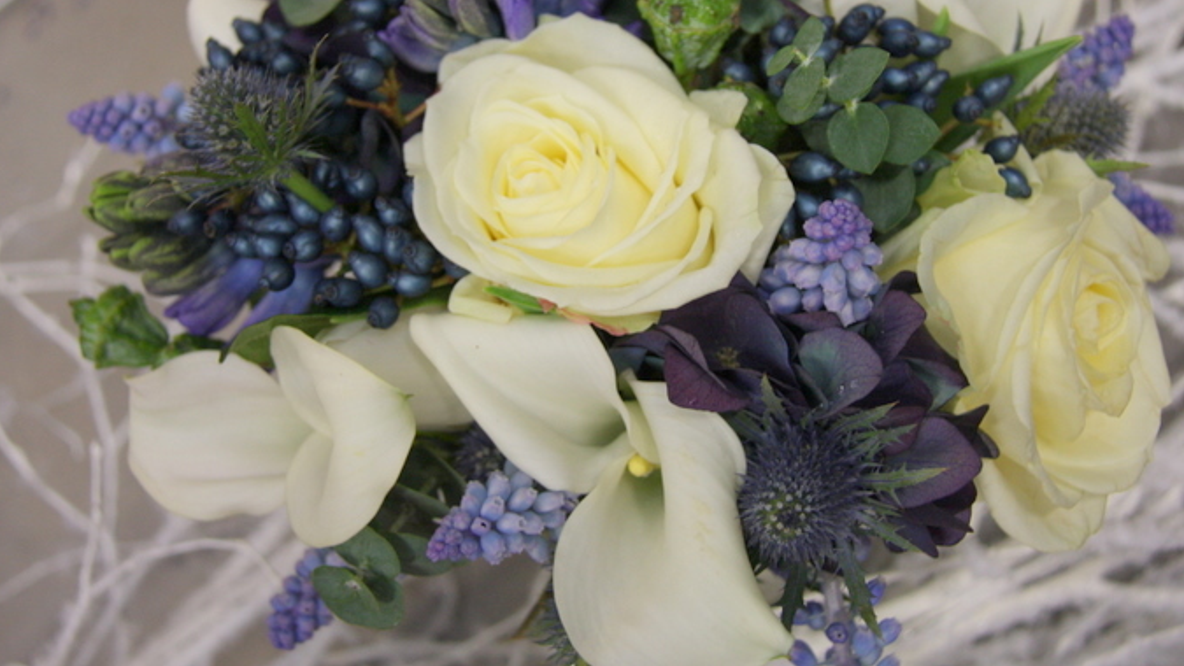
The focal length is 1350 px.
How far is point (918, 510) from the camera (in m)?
0.281
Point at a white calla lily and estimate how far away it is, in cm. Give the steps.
Position in the image: (269, 437)
Opposite edges: (128, 426), (409, 447)
Span in the image = sqrt((409 - 128)^2 + (447 - 426)^2) = 282 px
Physical span: about 6.4 cm
Distance = focal length * physical span / span in the image = 1350 * 6.4 / 282 = 30.6 cm
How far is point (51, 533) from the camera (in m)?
0.436
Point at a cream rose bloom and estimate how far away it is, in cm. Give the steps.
Position in the image: (1048, 340)
Opposite edges: (1030, 169), (1083, 540)
Span in the image = sqrt((1083 - 1030)^2 + (540 - 169)^2) = 375 px
Physical span: about 8.0 cm
Distance = focal length * physical span / span in the image = 1350 * 8.0 / 375 = 28.8 cm
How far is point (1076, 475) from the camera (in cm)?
29.7
